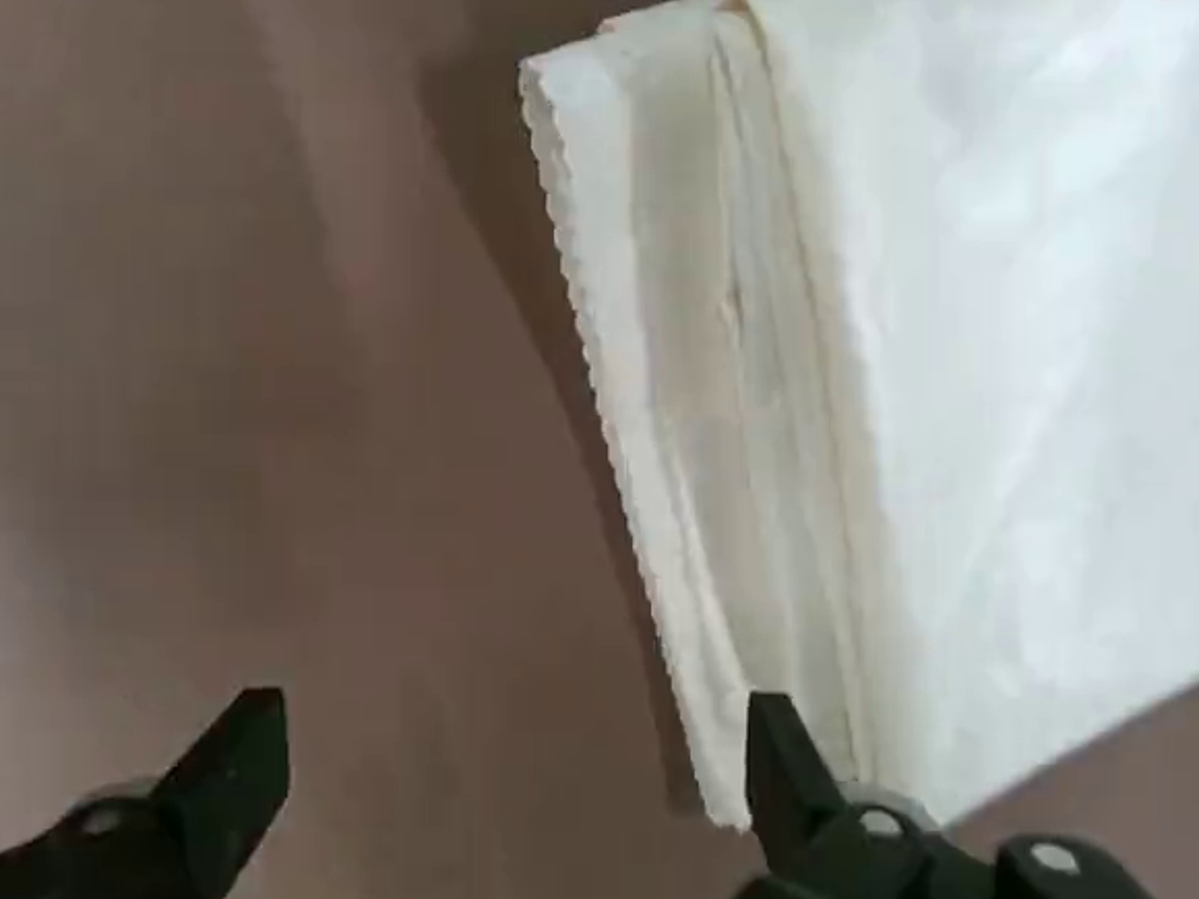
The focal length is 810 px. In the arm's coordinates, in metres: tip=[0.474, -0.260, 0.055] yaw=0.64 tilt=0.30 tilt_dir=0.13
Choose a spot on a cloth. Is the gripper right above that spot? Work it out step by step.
Cloth: at (887, 226)
Where the gripper would land: (477, 581)
Gap right in the image ≈ 0.098 m
Gap up in the image ≈ 0.089 m
Image right, in the arm's axes = (cos(yaw), sin(yaw)) = (cos(0.64), sin(0.64)) = (0.802, 0.597)
Image up, in the arm's axes = (-sin(yaw), cos(yaw)) = (-0.597, 0.802)
Move = gap right * image right + gap up * image up = 0.098 * (0.802, 0.597) + 0.089 * (-0.597, 0.802) = (0.025, 0.130) m
New position = tip + move = (0.474, -0.260) + (0.025, 0.130) = (0.499, -0.130) m
Length of the move = sqrt(0.025^2 + 0.130^2) = 0.132 m
Lined up (within 0.02 m)? 0.132 >= 0.02, so no
